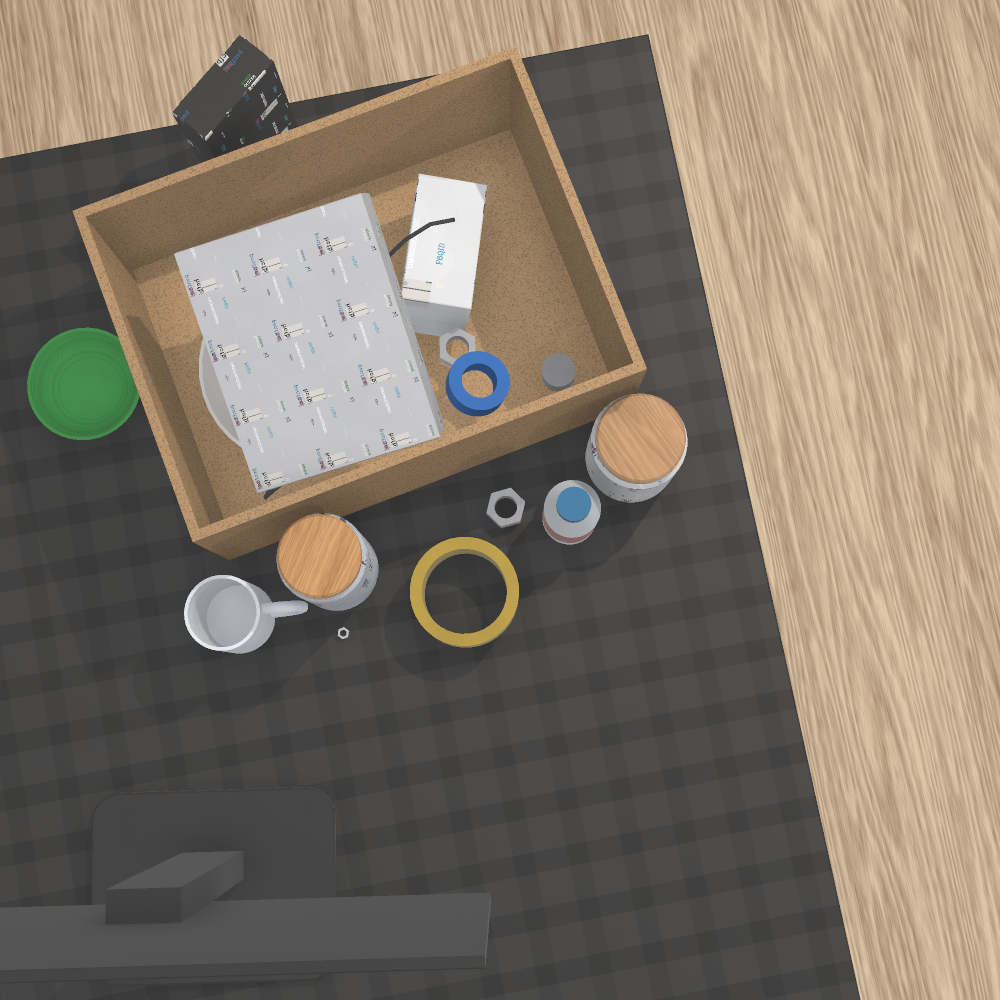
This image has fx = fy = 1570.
The estimated depth of the nut near x=511, y=496 from the camera is 1.44m.
As the crow flies, the bottle near x=571, y=512 to the nut near x=511, y=496 is 0.10m.
The range from the camera to the bottle near x=571, y=512 is 1.35m.
The camera sees the box near x=311, y=342 at a depth of 1.28m.
The camera sees the spot at x=501, y=451 at a depth of 1.43m.
The distance from the cylinder near x=558, y=372 to the box near x=311, y=342 is 0.27m.
